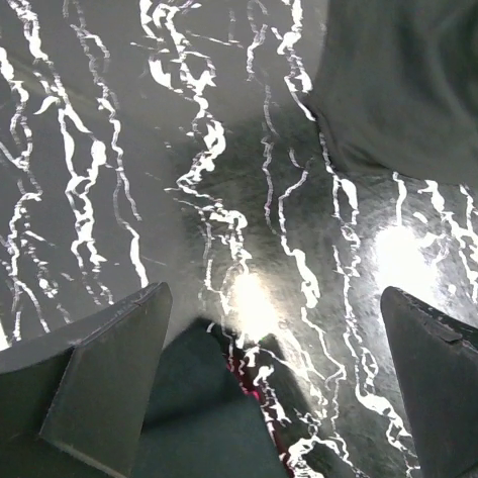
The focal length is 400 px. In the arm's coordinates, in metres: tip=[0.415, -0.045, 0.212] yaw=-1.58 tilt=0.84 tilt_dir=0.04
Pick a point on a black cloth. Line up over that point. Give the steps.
Black cloth: pixel (451, 91)
Where the gripper would land: (289, 261)
Gap right in the image ≈ 0.135 m
Gap up in the image ≈ 0.147 m
Image right, in the arm's axes = (cos(yaw), sin(yaw)) = (cos(-1.58), sin(-1.58)) = (-0.009, -1.000)
Image up, in the arm's axes = (-sin(yaw), cos(yaw)) = (1.000, -0.009)
Move = gap right × image right + gap up × image up = 0.135 × (-0.009, -1.000) + 0.147 × (1.000, -0.009) = (0.146, -0.136) m
New position = tip + move = (0.415, -0.045) + (0.146, -0.136) = (0.561, -0.181) m
Length of the move = √(0.146² + (-0.136)²) = 0.200 m
Lined up before moving (within 0.02 m)? 0.200 ≥ 0.02, so no
